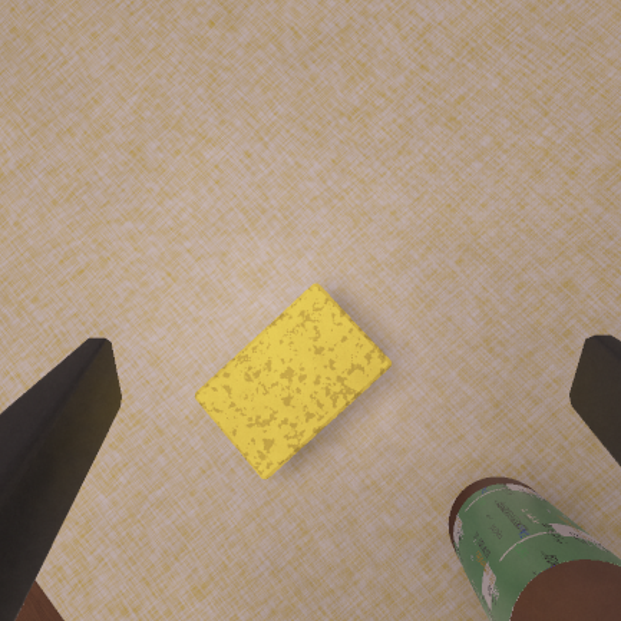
Verify: the bottle @ (564,598) has smaller depth from the camera than the sponge @ (291,380). True or false? Answer: True
What distance is the point at (396,274) from the camera at? (in cm) Answer: 30.9 centimetres
What's the distance to the point at (613,85) from the camera position? (in cm) Answer: 30.6 centimetres
The bottle @ (564,598) and the sponge @ (291,380): distance? (in cm) Answer: 14.8 centimetres
I'd like to know the distance between the point at (472,261) and the point at (488,129). (in cm) Answer: 8.4 centimetres
So how far away from us is the point at (488,129) in this picture? (in cm) Answer: 31.0 centimetres
How far is the point at (46,38) located from the point at (568,135)? (in cm) Answer: 36.3 centimetres
